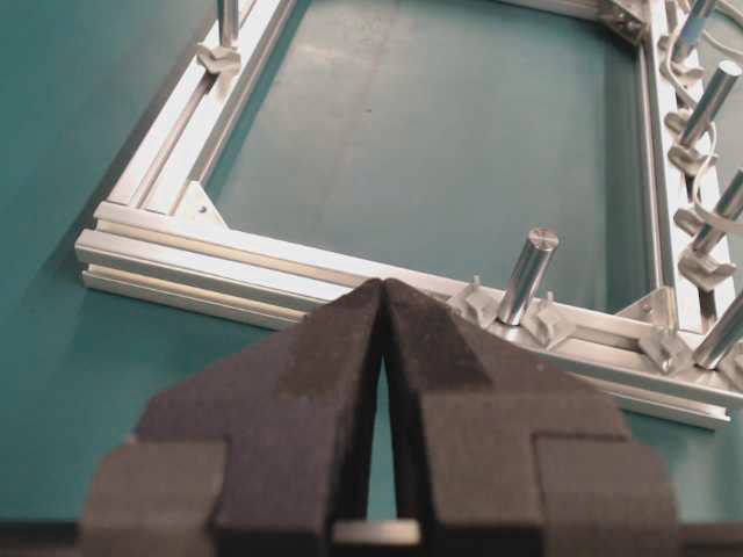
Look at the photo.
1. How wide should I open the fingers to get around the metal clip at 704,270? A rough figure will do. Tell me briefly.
The metal clip at 704,270 is roughly 22 millimeters across.
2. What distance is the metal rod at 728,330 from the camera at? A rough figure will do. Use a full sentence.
The range from the camera to the metal rod at 728,330 is 309 millimeters.
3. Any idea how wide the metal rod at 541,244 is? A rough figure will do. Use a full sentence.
Side to side, the width of the metal rod at 541,244 is about 12 millimeters.
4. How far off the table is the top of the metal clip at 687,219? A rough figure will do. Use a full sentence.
The top of the metal clip at 687,219 is 30 millimeters above the table.
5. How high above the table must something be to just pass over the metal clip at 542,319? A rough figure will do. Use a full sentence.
Measured up from the table, the highest point of the metal clip at 542,319 is at 29 millimeters.
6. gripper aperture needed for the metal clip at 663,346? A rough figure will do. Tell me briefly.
The metal clip at 663,346 has a width of 20 millimeters.
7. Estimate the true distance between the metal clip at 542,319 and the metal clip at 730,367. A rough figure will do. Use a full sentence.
The distance from the metal clip at 542,319 to the metal clip at 730,367 is 86 millimeters.
